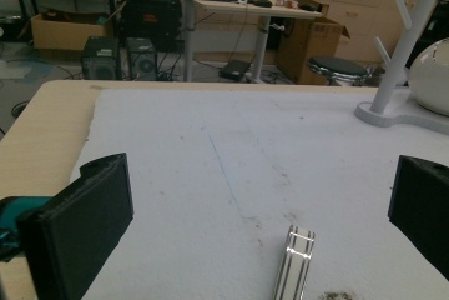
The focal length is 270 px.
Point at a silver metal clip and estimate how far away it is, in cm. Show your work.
Pixel: (294, 261)
Endpoints: (281, 261), (308, 267)
Span in the image = sqrt((308 - 281)**2 + (267 - 261)**2) = 28 px
True span ~ 1.7 cm
Distance from the camera = focal length * true span / span in the image = 270 * 1.7 / 28 = 16.4 cm
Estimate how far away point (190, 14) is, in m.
1.63
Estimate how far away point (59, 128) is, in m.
0.33
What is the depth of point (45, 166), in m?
0.27
